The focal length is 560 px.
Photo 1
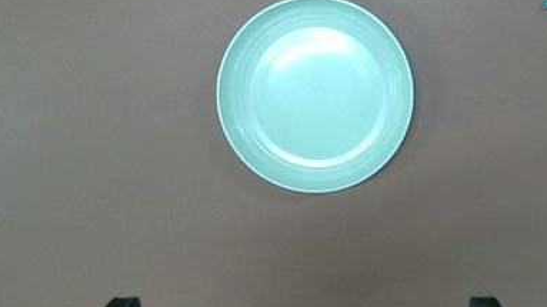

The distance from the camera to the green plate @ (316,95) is 0.570 m.
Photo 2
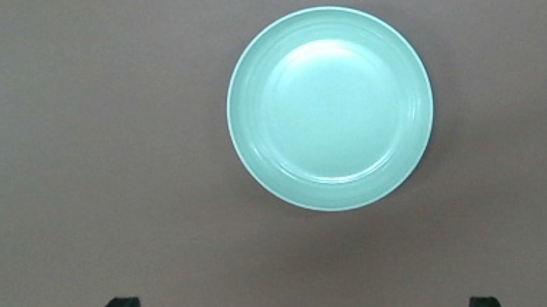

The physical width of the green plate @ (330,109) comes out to 0.199 m.
